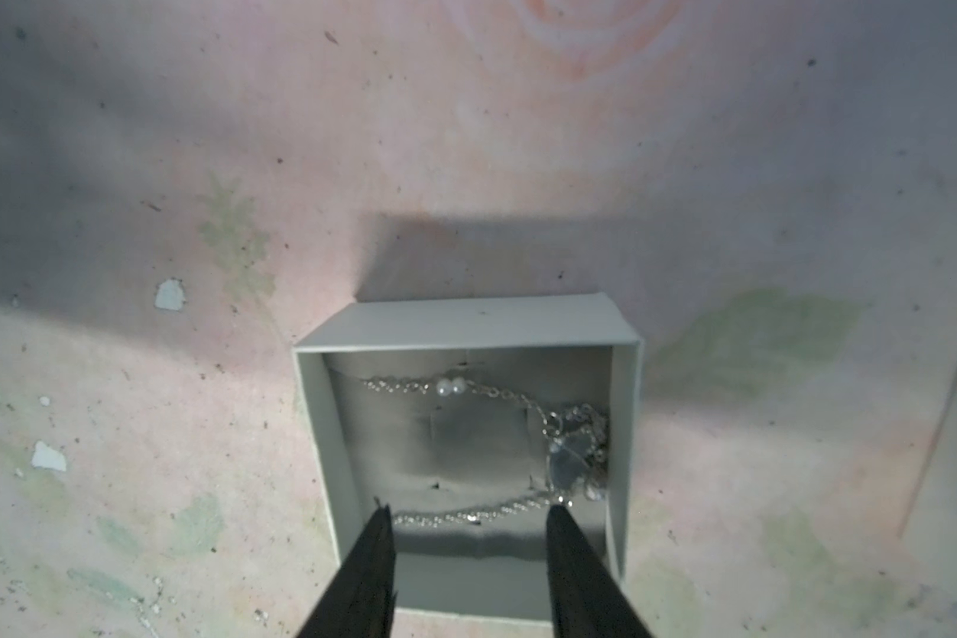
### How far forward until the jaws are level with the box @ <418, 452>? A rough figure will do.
3cm from the fingertips.

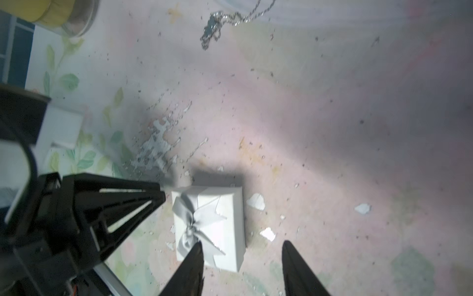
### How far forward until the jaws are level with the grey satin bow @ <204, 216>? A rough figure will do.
6cm from the fingertips.

